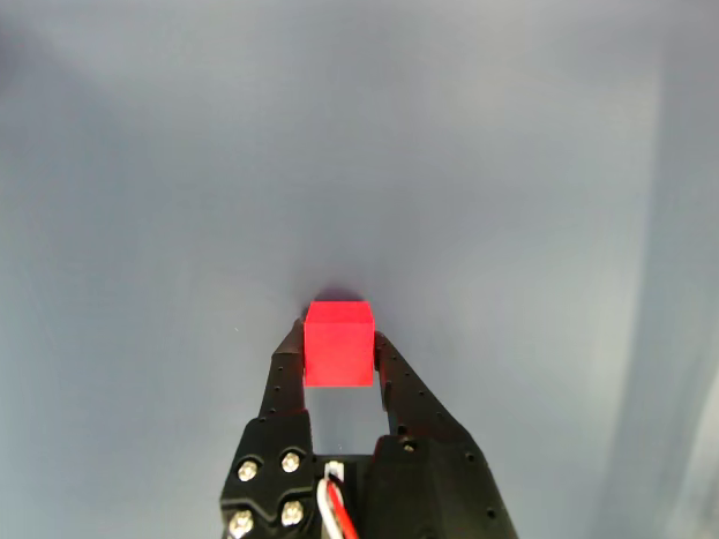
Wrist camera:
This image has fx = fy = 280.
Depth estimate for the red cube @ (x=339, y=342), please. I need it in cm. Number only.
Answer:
12.2
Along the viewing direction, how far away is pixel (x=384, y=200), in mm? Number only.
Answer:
148
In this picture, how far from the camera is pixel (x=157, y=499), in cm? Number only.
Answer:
15.5
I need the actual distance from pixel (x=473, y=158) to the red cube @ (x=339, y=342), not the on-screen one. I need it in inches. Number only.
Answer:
4.5
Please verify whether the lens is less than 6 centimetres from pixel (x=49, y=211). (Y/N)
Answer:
N
